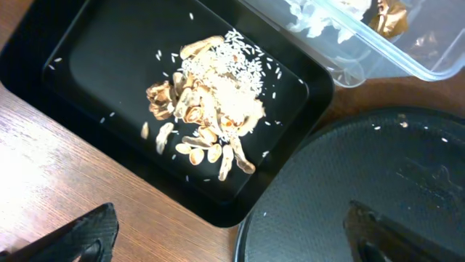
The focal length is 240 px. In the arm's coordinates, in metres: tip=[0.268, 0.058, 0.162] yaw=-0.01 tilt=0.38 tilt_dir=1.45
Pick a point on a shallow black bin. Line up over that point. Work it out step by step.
Shallow black bin: pixel (73, 80)
Spot straight below the gripper: (225, 150)
Error right in the picture ≈ -0.165 m
Error up in the picture ≈ 0.074 m
Picture right, in the arm's axes = (cos(yaw), sin(yaw)) = (cos(-0.01), sin(-0.01)) = (1.000, -0.010)
Picture up, in the arm's axes = (-sin(yaw), cos(yaw)) = (0.010, 1.000)
Move = error right × picture right + error up × picture up = -0.165 × (1.000, -0.010) + 0.074 × (0.010, 1.000) = (-0.164, 0.076) m
Target = tip + move = (0.268, 0.058) + (-0.164, 0.076) = (0.104, 0.134) m
Distance to move = √((-0.164)² + 0.076²) = 0.181 m
Already lined up (within 0.02 m)? 0.181 ≥ 0.02, so no
